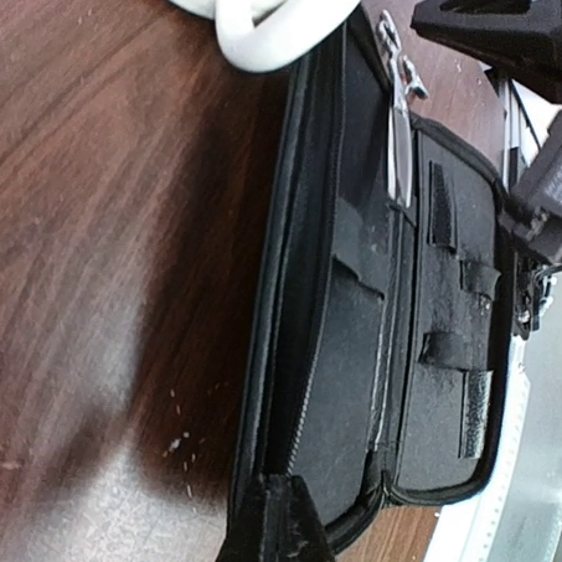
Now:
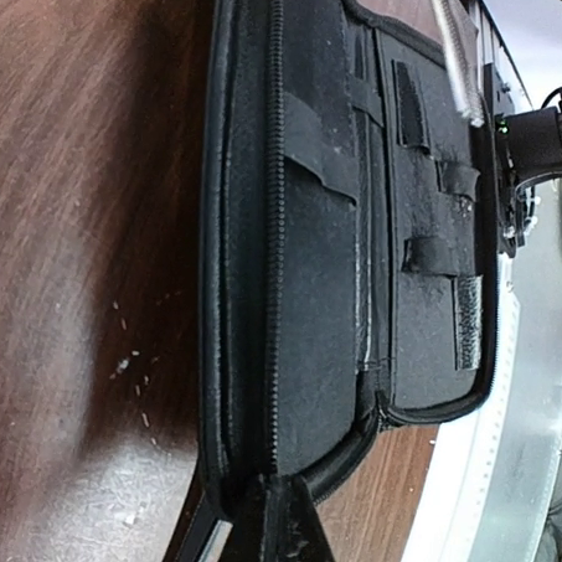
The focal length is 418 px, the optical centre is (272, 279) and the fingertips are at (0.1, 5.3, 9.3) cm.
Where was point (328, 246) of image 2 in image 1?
[356, 335]
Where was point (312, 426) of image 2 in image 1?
[322, 495]
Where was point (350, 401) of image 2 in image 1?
[358, 477]
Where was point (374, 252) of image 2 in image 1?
[394, 343]
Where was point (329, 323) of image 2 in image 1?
[349, 404]
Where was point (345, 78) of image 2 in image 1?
[386, 179]
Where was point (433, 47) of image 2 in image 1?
[469, 151]
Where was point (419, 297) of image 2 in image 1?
[432, 387]
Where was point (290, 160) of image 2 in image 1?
[335, 259]
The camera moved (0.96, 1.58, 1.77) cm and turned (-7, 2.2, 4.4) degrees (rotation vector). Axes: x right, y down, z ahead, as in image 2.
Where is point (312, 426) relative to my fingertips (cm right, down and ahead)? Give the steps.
In image 1: (322, 495)
Lens distortion: too large to triangulate
Depth by eye ~ 14.1 cm
Right of the camera ~ 1.4 cm
Down from the camera ~ 5.2 cm
From the fingertips = (right, down, depth) - fingertips = (1.4, 5.2, 14.1) - (0.1, 5.3, 9.3) = (1.3, -0.1, 4.8) cm
Between the fingers? no
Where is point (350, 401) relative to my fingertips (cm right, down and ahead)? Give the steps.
In image 1: (358, 477)
Lens distortion: too large to triangulate
Depth by eye ~ 15.9 cm
Right of the camera ~ 3.1 cm
Down from the camera ~ 4.8 cm
From the fingertips = (right, down, depth) - fingertips = (3.1, 4.8, 15.9) - (0.1, 5.3, 9.3) = (3.0, -0.5, 6.6) cm
Between the fingers? no
